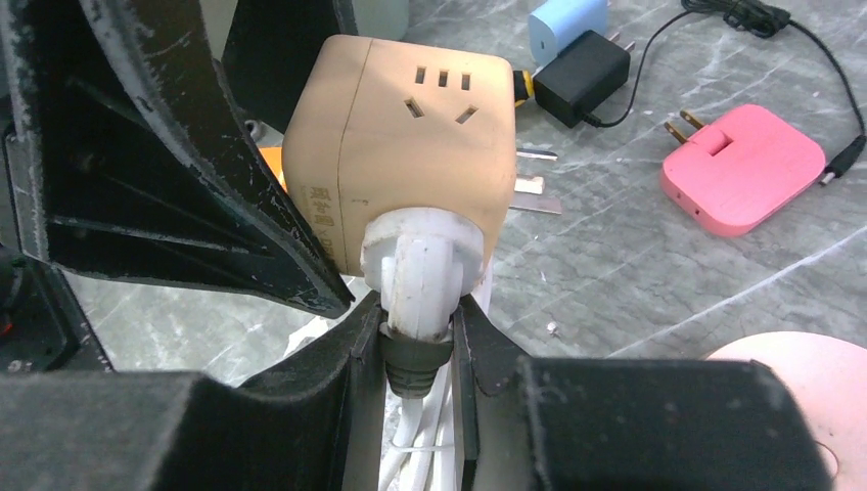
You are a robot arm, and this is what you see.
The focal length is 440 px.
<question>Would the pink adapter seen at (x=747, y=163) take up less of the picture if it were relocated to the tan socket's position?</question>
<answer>No</answer>
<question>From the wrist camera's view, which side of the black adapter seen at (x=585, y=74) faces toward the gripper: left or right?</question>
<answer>Left</answer>
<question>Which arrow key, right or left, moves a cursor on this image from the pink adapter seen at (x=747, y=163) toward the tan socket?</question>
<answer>Left</answer>
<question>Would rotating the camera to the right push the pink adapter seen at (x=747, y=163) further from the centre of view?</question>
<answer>No</answer>
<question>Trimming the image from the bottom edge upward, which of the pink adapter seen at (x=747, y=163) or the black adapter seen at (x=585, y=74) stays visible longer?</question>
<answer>The black adapter</answer>
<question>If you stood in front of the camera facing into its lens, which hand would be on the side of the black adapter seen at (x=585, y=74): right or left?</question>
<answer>Left</answer>
